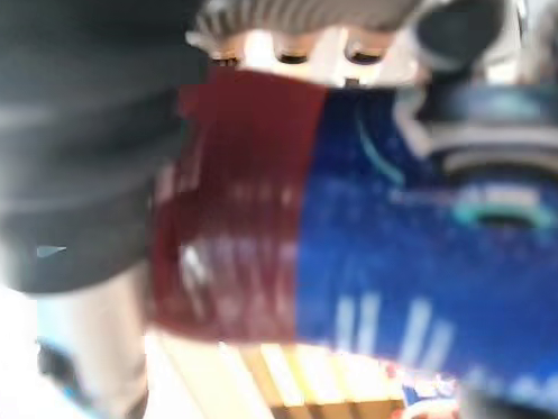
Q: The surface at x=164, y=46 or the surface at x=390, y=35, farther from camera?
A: The surface at x=390, y=35, it's more distant.
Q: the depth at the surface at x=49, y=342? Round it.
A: Somewhere near 6 centimeters.
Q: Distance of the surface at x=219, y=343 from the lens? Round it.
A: Roughly 8 centimeters.
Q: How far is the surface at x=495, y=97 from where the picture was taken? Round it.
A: Looks like 7 centimeters.
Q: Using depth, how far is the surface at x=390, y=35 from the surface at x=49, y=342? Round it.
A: My estimate is 11 centimeters.
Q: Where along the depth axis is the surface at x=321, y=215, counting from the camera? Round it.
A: 7 centimeters.
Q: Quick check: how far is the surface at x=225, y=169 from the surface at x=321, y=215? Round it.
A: Estimated: 2 centimeters.
